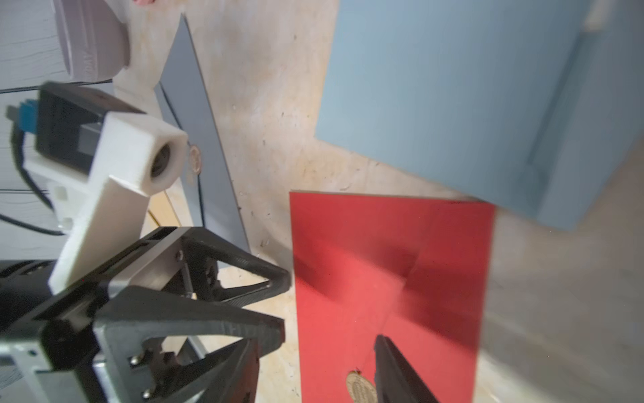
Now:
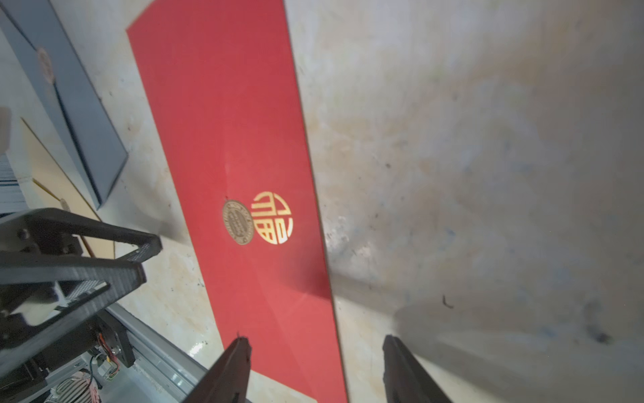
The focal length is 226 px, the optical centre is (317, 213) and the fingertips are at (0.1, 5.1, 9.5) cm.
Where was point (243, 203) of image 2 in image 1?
[375, 388]
